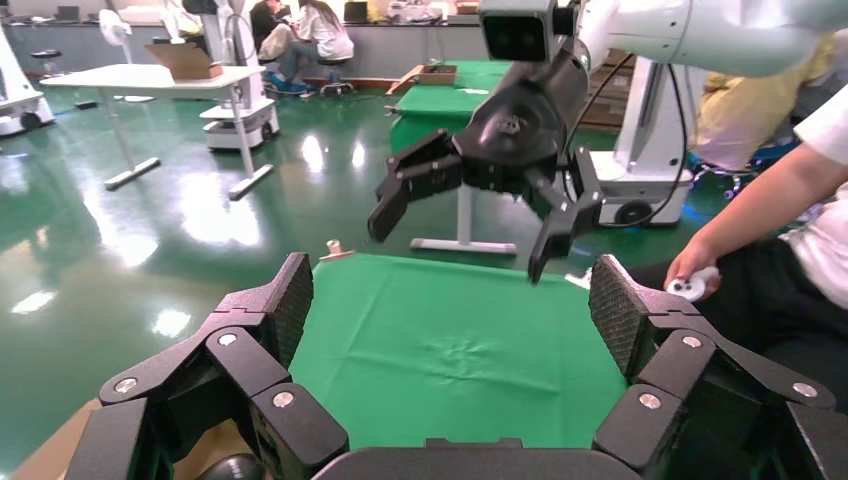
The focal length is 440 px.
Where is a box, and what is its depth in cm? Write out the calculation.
Position in the image: (181, 57)
Opposite edges: (184, 43), (184, 79)
Size in the image = 79 - 43 = 36 px
Actual size ≈ 21.1 cm
Depth = focal length * actual size / size in the image = 440 * 21.1 / 36 = 257.9 cm
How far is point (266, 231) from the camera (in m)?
2.460
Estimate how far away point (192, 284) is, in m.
2.076
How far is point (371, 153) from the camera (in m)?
3.464
